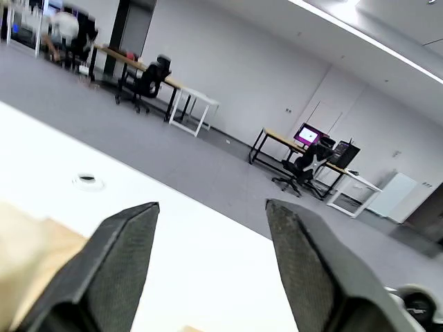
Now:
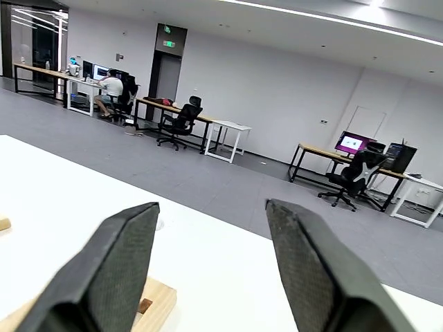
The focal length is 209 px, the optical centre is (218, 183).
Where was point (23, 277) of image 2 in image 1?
out of view
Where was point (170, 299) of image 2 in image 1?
hidden
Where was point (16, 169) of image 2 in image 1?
out of view
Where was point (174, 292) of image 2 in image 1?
hidden
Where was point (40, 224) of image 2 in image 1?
out of view
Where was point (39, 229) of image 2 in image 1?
out of view
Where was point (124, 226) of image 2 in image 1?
on the gripper
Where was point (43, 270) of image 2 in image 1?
out of view
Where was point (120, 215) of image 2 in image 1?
on the gripper
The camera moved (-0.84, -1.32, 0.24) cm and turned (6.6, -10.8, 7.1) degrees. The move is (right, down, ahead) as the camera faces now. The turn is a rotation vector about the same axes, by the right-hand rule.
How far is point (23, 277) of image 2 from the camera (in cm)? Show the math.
Match in image 1: out of view, so can't triangulate
Estimated depth ~ 26.6 cm
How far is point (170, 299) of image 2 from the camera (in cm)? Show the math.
Match in image 1: hidden, so can't triangulate
Estimated depth ~ 26.4 cm
